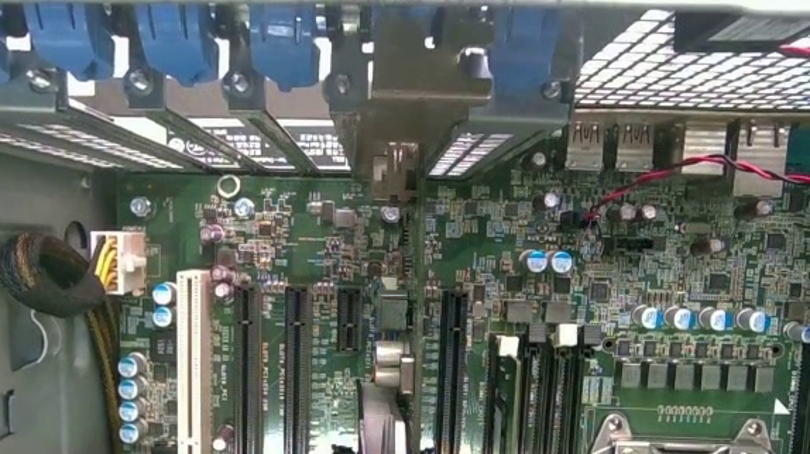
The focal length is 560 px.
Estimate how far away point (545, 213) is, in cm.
21.8
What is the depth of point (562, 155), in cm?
20.6
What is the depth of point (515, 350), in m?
0.203
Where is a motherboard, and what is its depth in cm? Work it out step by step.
Position in the image: (599, 368)
Opposite edges: (122, 397), (797, 388)
Size in the image = √((797 − 122)² + (397 − 388)²) = 675 px
Physical size ≈ 27.2 cm
Depth = focal length × physical size ÷ size in the image = 560 × 27.2 ÷ 675 = 22.6 cm
